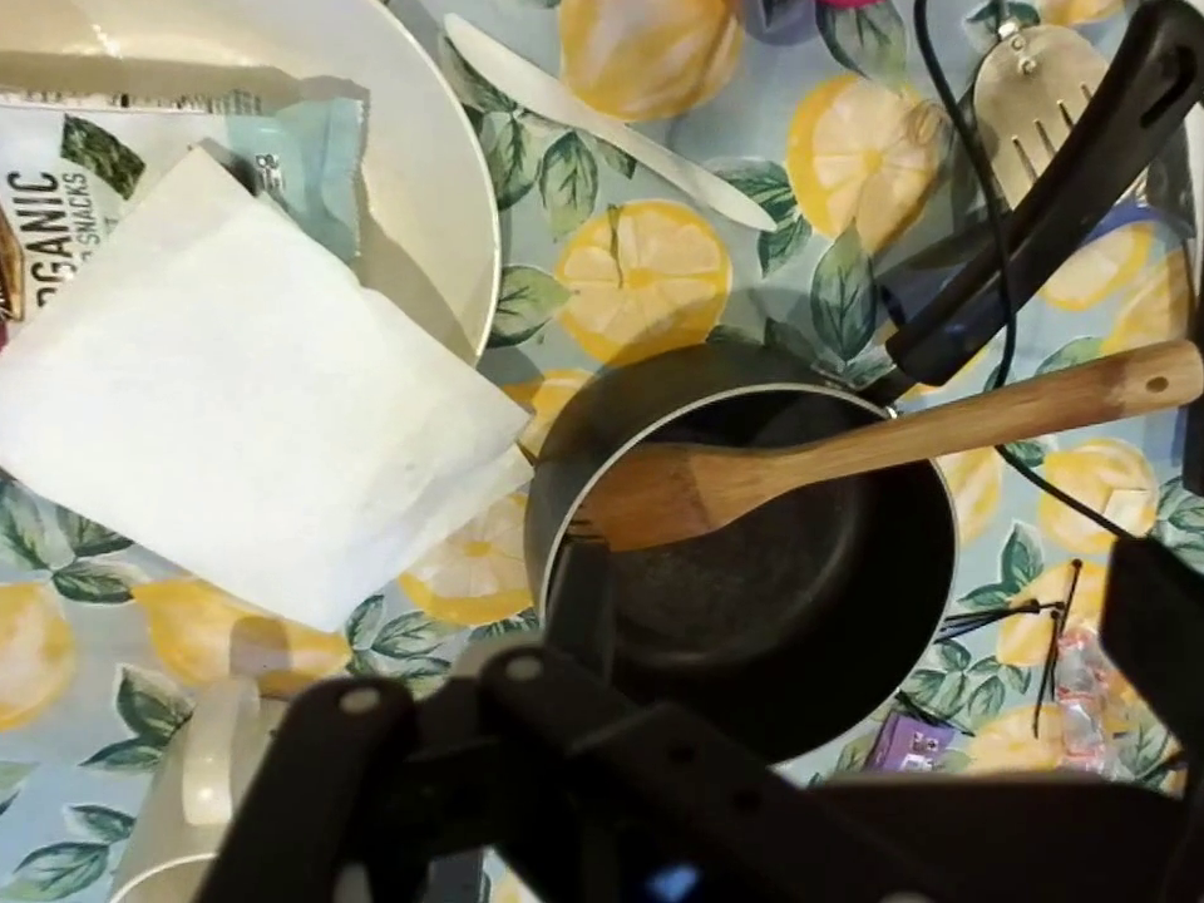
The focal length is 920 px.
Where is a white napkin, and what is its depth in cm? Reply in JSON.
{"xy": [218, 403], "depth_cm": 33.4}
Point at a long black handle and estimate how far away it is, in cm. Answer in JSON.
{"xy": [1167, 60], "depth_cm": 31.1}
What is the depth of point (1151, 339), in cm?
48.7
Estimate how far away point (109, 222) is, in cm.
30.1
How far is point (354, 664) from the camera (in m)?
0.445
